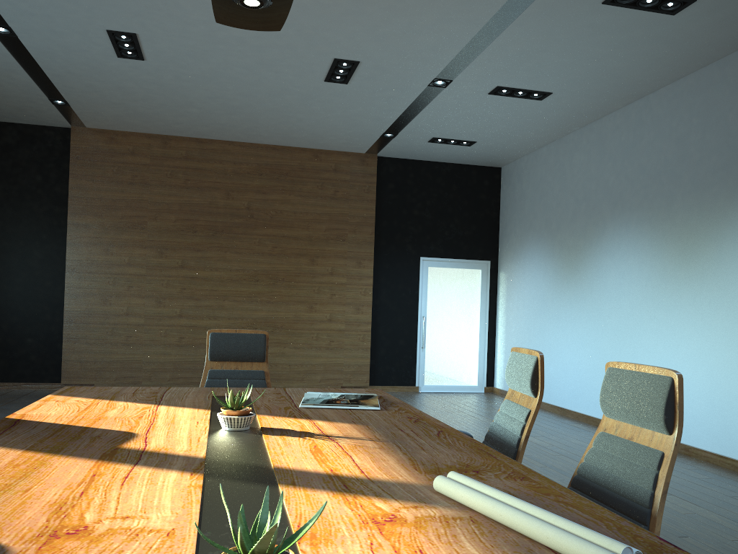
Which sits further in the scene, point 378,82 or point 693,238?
point 378,82

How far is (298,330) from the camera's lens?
968 cm

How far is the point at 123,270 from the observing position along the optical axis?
29.9 ft

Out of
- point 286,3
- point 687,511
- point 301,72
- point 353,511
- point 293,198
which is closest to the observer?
point 353,511

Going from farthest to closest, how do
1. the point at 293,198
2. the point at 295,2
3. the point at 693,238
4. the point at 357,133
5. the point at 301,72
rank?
the point at 293,198 > the point at 357,133 > the point at 301,72 > the point at 693,238 > the point at 295,2

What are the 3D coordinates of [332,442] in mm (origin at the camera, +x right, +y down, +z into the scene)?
(-130, 486, 2285)

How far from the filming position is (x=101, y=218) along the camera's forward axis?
905cm

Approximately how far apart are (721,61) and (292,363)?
6586mm

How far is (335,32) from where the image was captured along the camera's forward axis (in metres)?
5.62

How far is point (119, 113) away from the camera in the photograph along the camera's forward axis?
27.2 feet

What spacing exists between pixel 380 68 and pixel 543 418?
15.2 ft

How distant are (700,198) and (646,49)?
4.88 ft

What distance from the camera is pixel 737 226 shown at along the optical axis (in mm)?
5633

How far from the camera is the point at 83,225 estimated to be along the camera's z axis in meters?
9.00

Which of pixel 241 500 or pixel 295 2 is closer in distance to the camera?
pixel 241 500

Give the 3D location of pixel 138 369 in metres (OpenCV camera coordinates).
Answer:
(-3.31, 0.91, 9.16)

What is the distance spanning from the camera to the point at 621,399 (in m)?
2.22

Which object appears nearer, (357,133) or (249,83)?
(249,83)

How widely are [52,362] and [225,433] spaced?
25.2 feet

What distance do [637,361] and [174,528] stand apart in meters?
6.48

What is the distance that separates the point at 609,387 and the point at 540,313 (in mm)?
6947

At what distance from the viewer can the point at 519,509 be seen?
144 cm

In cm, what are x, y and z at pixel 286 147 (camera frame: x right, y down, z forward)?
(-125, -240, 964)
